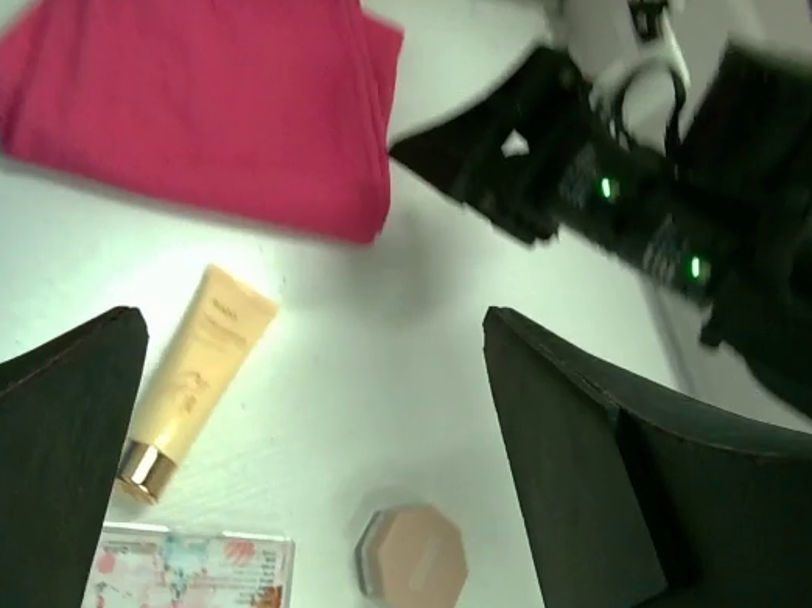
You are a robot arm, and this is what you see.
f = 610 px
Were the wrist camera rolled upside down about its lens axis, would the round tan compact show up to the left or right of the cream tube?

left

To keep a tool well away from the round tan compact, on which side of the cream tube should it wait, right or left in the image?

left

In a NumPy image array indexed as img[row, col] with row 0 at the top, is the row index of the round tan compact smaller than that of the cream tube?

no

